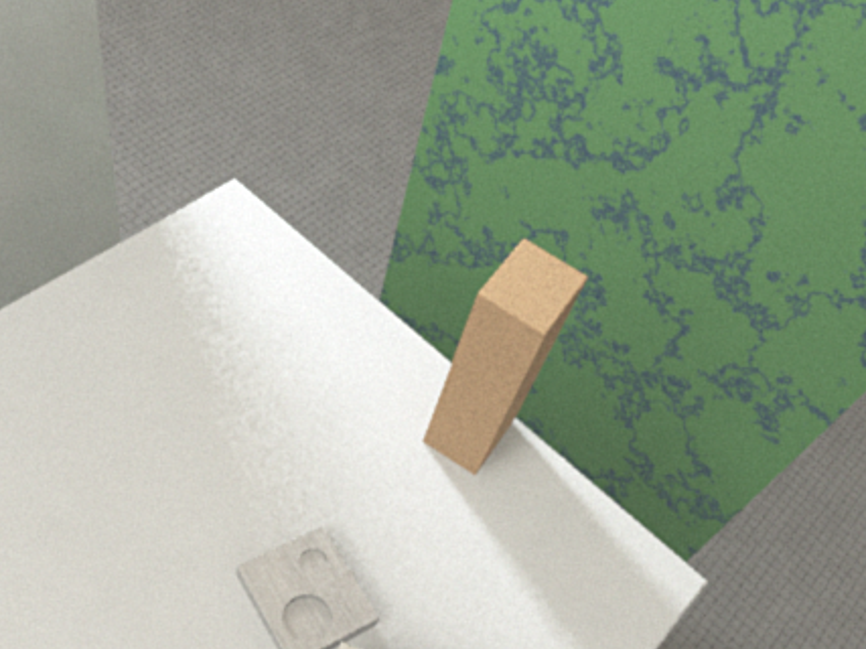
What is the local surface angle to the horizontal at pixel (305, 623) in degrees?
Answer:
0
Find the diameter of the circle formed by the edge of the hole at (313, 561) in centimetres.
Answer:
1.9
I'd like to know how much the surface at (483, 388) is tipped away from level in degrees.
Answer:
90
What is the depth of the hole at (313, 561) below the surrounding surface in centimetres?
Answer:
0.4
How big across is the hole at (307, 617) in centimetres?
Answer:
3.2
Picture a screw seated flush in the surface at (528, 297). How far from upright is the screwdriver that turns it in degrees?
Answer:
0
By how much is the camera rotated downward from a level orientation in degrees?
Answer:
50
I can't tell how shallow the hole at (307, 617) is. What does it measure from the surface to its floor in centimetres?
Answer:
0.7
